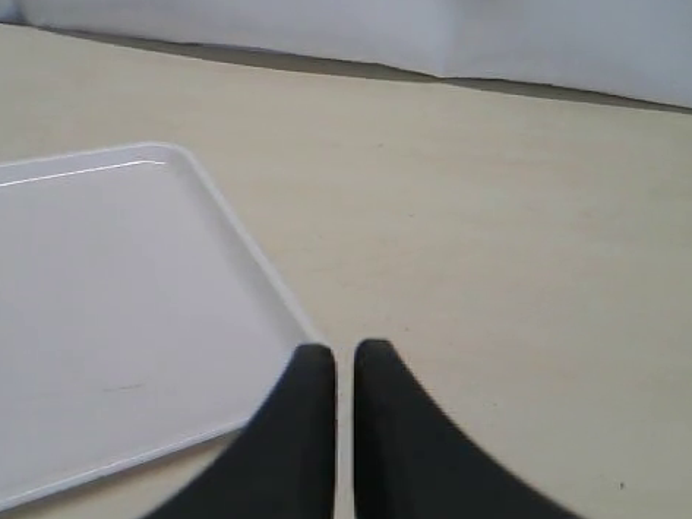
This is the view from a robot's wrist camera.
true distance the spot at pixel (388,370) to the spot at pixel (574,199) = 46.4 cm
the spot at pixel (180,310) camera depth = 39.0 cm
farther from viewpoint the spot at pixel (72,201) vs the spot at pixel (388,370) = the spot at pixel (72,201)
d(the spot at pixel (618,483), the spot at pixel (220,408)) = 18.4 cm
depth of the spot at pixel (574,199) = 53.5 cm
